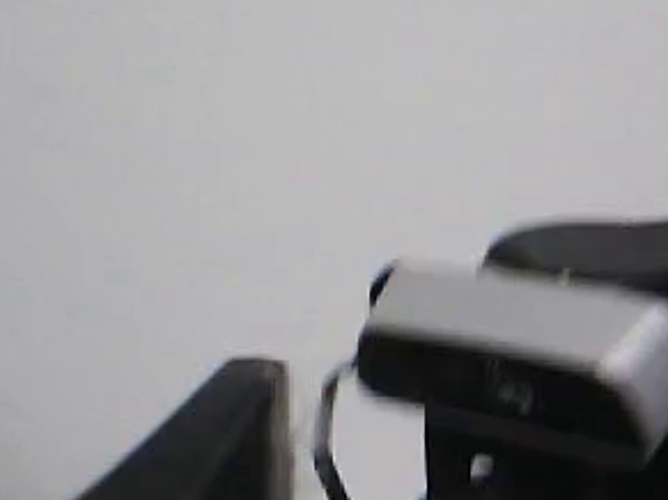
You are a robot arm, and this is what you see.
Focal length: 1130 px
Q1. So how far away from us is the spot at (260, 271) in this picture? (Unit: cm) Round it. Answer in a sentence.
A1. I'd say 70 cm.

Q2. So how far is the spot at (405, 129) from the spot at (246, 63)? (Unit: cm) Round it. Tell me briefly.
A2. Roughly 10 cm.

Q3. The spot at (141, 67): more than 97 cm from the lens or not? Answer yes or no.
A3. No.

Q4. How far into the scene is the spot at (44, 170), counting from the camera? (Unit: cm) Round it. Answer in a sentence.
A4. It's about 71 cm away.

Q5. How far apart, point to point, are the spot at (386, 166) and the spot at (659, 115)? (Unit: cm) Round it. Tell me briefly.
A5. Straight line: 16 cm.

